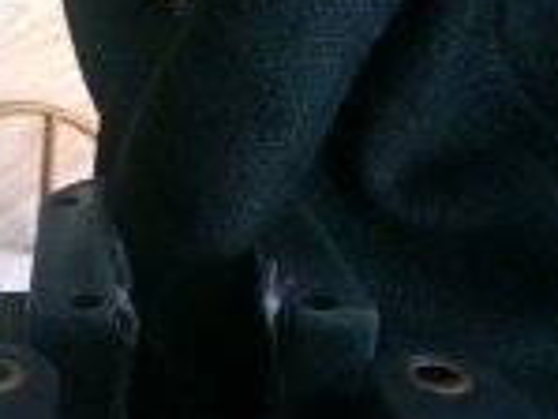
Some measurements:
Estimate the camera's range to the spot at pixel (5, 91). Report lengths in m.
0.403 m.
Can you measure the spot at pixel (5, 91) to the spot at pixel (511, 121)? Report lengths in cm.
About 33.2 cm apart.
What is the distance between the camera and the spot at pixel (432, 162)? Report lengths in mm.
It's about 123 mm away.
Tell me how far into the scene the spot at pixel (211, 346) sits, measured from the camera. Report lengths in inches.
About 3.6 in.
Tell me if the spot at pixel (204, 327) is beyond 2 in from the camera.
yes
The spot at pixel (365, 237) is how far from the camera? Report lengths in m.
The spot at pixel (365, 237) sits about 0.126 m away.
